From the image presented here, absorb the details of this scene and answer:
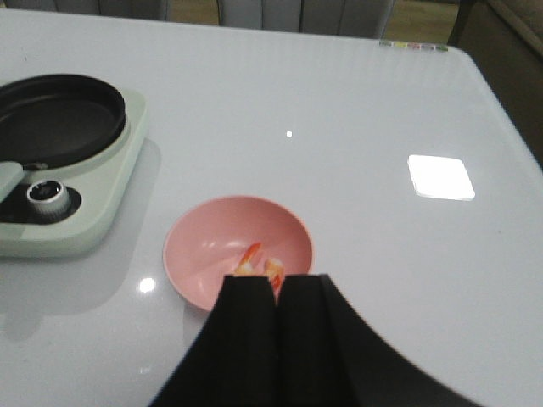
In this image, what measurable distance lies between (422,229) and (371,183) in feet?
0.285

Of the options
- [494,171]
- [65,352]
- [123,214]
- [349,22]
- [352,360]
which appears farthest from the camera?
[349,22]

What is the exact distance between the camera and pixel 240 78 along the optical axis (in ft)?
2.270

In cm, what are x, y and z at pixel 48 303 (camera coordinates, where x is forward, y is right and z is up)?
(38.8, -20.3, -10.1)

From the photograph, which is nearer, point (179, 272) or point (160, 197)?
point (179, 272)

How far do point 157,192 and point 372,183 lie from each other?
0.265 m

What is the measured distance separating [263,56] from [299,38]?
107mm

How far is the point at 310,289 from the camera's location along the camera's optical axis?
0.352 feet

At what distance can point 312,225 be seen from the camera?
47.3 cm

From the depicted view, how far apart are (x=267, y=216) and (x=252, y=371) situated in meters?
0.342

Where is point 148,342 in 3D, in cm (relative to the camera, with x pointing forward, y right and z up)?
(36.7, -10.5, -13.1)

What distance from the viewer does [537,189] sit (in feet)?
1.778

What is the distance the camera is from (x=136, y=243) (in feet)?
1.448

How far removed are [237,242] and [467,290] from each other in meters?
0.237

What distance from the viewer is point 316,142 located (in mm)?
583

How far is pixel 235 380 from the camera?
0.075 metres

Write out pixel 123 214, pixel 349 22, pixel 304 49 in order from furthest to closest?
1. pixel 349 22
2. pixel 304 49
3. pixel 123 214

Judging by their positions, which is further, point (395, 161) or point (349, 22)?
point (349, 22)

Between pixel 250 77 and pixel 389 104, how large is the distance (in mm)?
230

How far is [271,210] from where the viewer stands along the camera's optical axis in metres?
0.417

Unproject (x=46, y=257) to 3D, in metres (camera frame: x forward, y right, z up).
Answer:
(0.395, -0.209, -0.060)

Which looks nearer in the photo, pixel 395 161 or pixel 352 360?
pixel 352 360

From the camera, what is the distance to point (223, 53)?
749 mm
